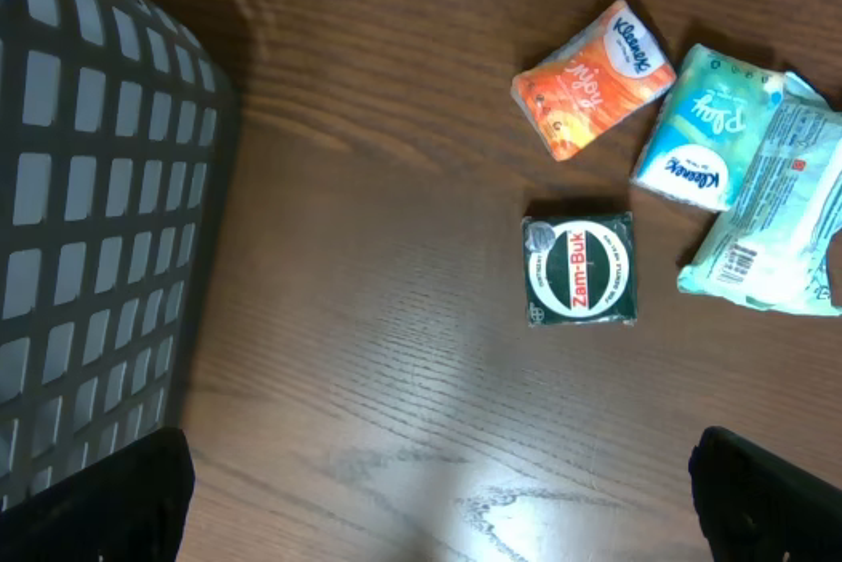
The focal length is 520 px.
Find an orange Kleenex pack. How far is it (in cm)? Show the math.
Pixel: (609, 72)
Opposite edges: (531, 121), (653, 38)
Apparent size = sqrt((653 - 531)**2 + (121 - 38)**2) = 148 px
Actual size ~ 7.4 cm
Depth = focal length * actual size / apparent size = 520 * 7.4 / 148 = 26.0 cm
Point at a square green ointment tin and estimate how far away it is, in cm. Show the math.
Pixel: (580, 248)
Opposite edges: (526, 273), (633, 268)
Apparent size = sqrt((633 - 526)**2 + (273 - 268)**2) = 107 px
Actual size ~ 6.0 cm
Depth = focal length * actual size / apparent size = 520 * 6.0 / 107 = 29.2 cm
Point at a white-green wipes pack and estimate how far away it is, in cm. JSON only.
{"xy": [828, 160], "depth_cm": 25.5}
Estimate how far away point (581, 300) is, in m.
0.299
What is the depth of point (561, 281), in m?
0.299
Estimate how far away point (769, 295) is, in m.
0.274
